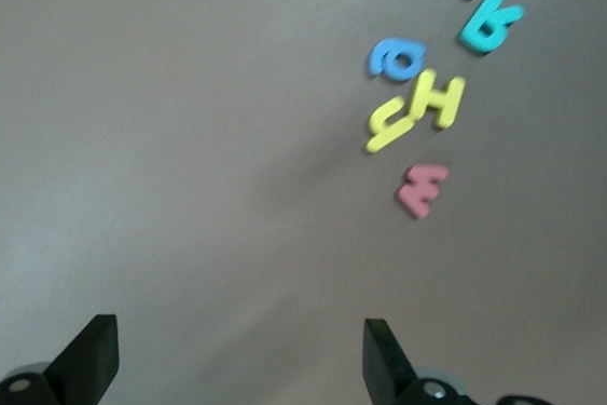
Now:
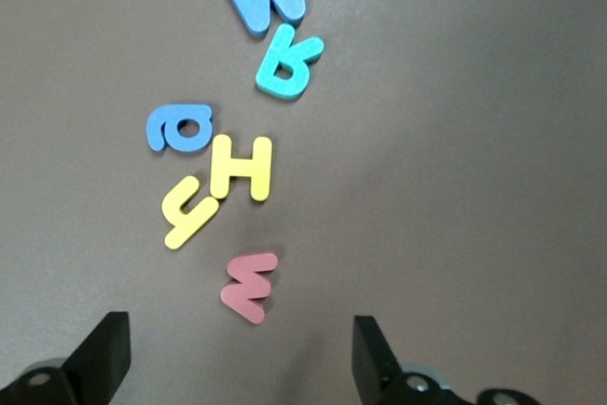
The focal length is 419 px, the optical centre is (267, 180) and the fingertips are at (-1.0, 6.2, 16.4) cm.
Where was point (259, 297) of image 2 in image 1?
[427, 199]
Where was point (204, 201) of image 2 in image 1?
[403, 119]
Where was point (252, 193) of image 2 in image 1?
[441, 120]
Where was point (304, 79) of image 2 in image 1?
[500, 39]
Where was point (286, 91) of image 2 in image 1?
[483, 45]
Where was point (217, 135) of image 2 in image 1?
[424, 70]
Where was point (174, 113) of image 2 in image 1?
[395, 47]
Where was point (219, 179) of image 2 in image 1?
[418, 105]
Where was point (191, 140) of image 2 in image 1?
[403, 71]
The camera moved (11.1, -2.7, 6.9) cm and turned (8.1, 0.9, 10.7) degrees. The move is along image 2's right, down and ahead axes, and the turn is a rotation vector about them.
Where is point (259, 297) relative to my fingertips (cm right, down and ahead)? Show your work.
Same point in image 1: (427, 199)
Lens distortion: small
Without the rotation = (427, 199) rotated by (-8.1, -0.9, -10.7) degrees = (428, 229)
Shift in x = 428 - 259 = 169 px
Pixels from centre = 428 - 267 = 161 px
Depth = (focal length * move right - pixels from centre * move ahead) / shift = (419 * 11.1 - 161 * 6.9) / 169 = (4650.9 - 1110.9) / 169 = 3540 / 169 = 20.9 cm
Right of the camera = (x - centre x) * depth / focal length = (259 - 267) * 20.9 / 419 = -0.4 cm
Down from the camera = (y - centre y) * depth / focal length = (297 - 180) * 20.9 / 419 = 5.8 cm
Offset = (right, down, depth) - fingertips = (-0.4, 5.8, 20.9) - (-1.0, 6.2, 16.4) = (0.6, -0.4, 4.5) cm
Would closing now pinch that exact spot? no
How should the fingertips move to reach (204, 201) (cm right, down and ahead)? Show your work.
Same point in image 1: (403, 119)
Lens distortion: small
Without the rotation = (403, 119) rotated by (-8.1, -0.9, -10.7) degrees = (386, 155)
Shift in x = 386 - 204 = 182 px
Pixels from centre = 386 - 267 = 119 px
Depth = (focal length * move right - pixels from centre * move ahead) / shift = (419 * 11.1 - 119 * 6.9) / 182 = (4650.9 - 821.1) / 182 = 3829.8 / 182 = 21.0 cm
Right of the camera = (x - centre x) * depth / focal length = (204 - 267) * 21.0 / 419 = -3.2 cm
Down from the camera = (y - centre y) * depth / focal length = (201 - 180) * 21.0 / 419 = 1.1 cm
Offset = (right, down, depth) - fingertips = (-3.2, 1.1, 21.0) - (-1.0, 6.2, 16.4) = (-2.2, -5.1, 4.6) cm
Would closing now pinch that exact spot? no
